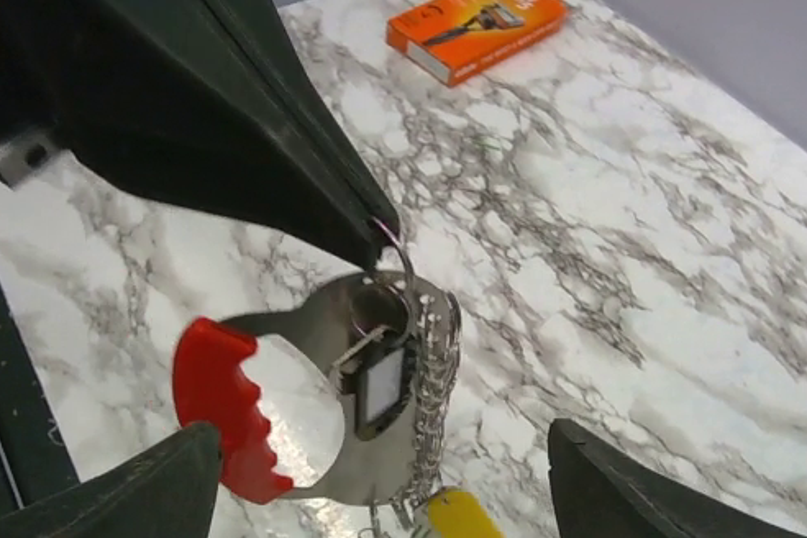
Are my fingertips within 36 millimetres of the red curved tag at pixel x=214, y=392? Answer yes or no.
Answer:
no
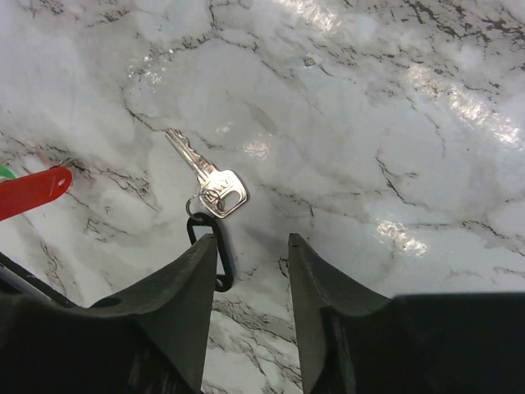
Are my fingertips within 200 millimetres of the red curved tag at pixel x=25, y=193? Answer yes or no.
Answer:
yes
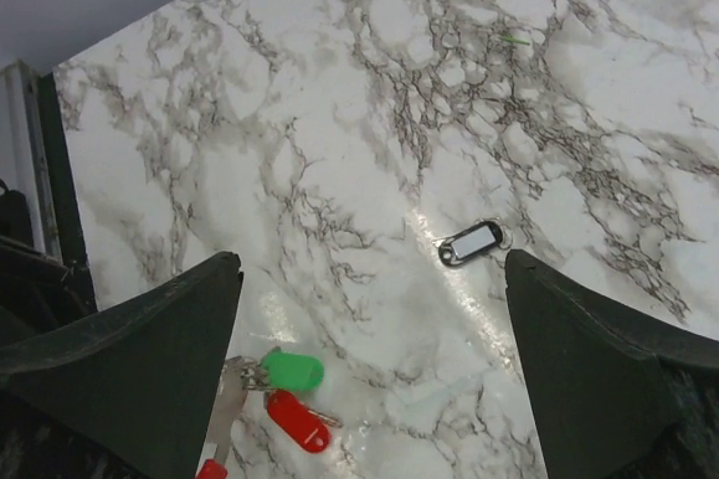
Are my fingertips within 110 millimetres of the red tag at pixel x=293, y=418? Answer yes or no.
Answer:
no
